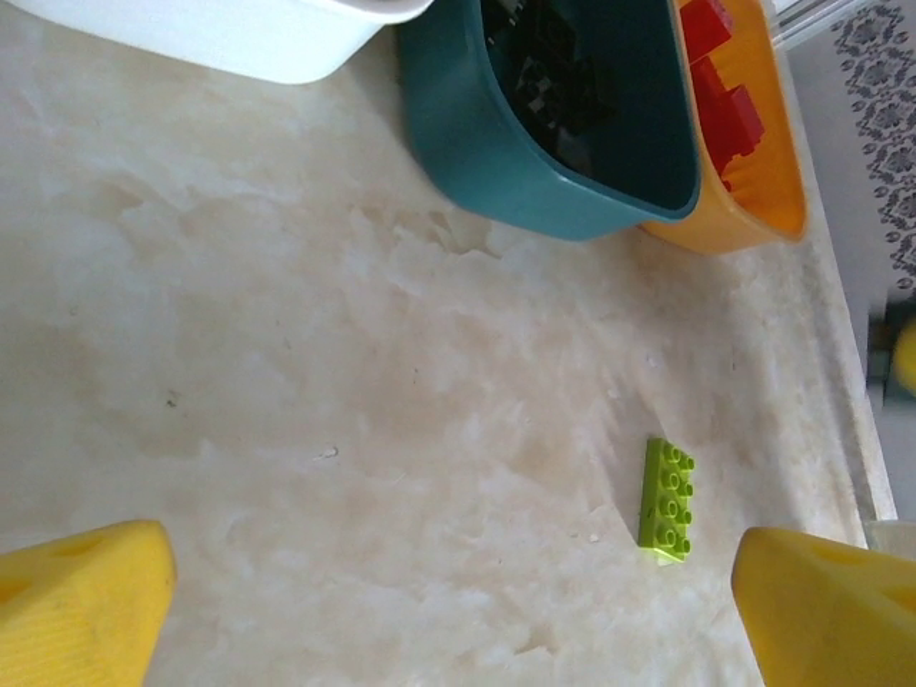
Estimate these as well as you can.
Input: The lime green lego at (666,515) is fixed in place; which horizontal direction should the white tub at (284,42) be shifted to reach it?
Output: right
Input: camera-relative depth of the orange tub at (780,203) versus the white tub at (284,42): closer or farther?
Output: farther
Input: Does the lime green lego at (666,515) need to move down or up in the image so that it reaches the white tub at (284,42)?
Output: up
Input: The orange tub at (780,203) doesn't move. Which way, right or left, does the white tub at (284,42) need to travel in the image to reach it?
Output: right
Input: Camera-relative depth: does the lime green lego at (666,515) move closer or farther to get to the white tub at (284,42)?
Output: closer
Input: To land on the lime green lego at (666,515), should the orange tub at (780,203) move up or down on screen?
Output: down
